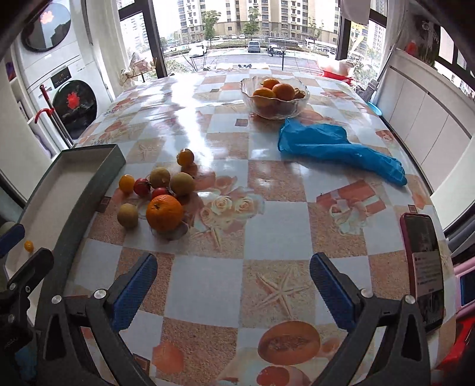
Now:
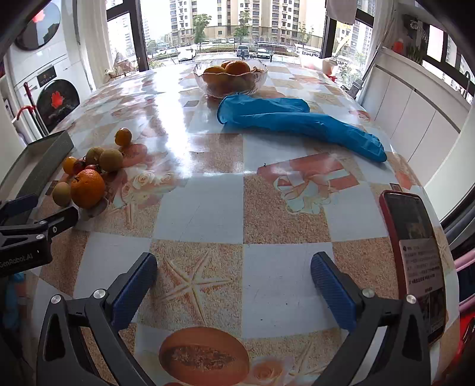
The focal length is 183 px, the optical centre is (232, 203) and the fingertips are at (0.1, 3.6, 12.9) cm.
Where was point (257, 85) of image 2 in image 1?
[300, 108]
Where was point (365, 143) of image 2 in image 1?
[391, 170]
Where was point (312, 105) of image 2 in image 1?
[346, 128]
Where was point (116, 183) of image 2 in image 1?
[192, 207]
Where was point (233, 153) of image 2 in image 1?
[295, 182]
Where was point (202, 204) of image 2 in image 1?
[280, 229]
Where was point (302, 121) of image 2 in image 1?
[346, 152]
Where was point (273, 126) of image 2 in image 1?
[322, 156]
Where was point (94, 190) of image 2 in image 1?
[177, 217]
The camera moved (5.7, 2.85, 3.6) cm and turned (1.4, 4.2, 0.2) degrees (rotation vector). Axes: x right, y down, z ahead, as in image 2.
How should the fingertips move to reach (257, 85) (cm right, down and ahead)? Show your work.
Same point in image 1: (300, 108)
Lens distortion: too large to triangulate
Depth by eye ≈ 23.7 cm
Right of the camera ≈ 3.9 cm
Down from the camera ≈ -18.0 cm
Offset = (right, down, depth) − fingertips = (3.9, -18.0, 23.7) − (0.1, 3.6, 12.9) = (3.8, -21.6, 10.8) cm
Is that point where the fingertips would close? no
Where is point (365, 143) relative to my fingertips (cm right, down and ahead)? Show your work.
Same point in image 1: (391, 170)
Lens distortion: too large to triangulate
Depth by eye ≈ 17.2 cm
Right of the camera ≈ 16.3 cm
Down from the camera ≈ -7.3 cm
Offset = (right, down, depth) − fingertips = (16.3, -7.3, 17.2) − (0.1, 3.6, 12.9) = (16.2, -10.9, 4.3) cm
Is that point where the fingertips would close? no
